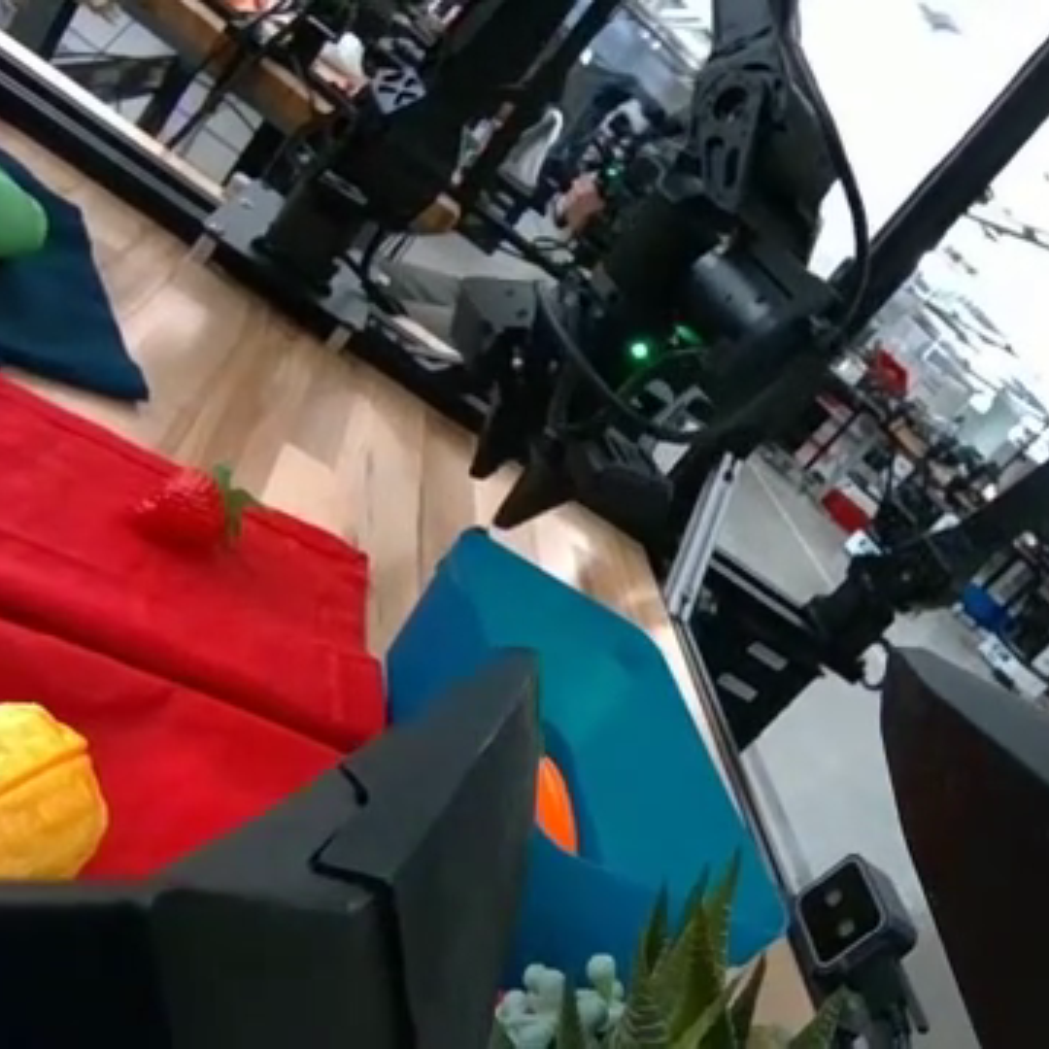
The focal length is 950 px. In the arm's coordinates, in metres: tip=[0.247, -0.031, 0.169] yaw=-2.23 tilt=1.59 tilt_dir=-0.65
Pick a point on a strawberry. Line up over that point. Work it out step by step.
Strawberry: pixel (187, 514)
Going straight down, the gripper lands: below the picture
Offset right in the picture ≈ -0.112 m
Offset up in the picture ≈ 0.270 m
Picture right, in the arm's axes = (cos(yaw), sin(yaw)) = (cos(-2.23), sin(-2.23)) = (-0.612, -0.790)
Picture up, in the arm's axes = (-sin(yaw), cos(yaw)) = (0.790, -0.612)
Move = offset right · picture right + offset up · picture up = -0.112 · (-0.612, -0.790) + 0.270 · (0.790, -0.612) = (0.282, -0.077) m
New position = tip + move = (0.247, -0.031) + (0.282, -0.077) = (0.529, -0.108) m
Length of the move = √(0.282² + (-0.077)²) = 0.292 m
Lined up already (within 0.02 m)? 0.292 ≥ 0.02, so no
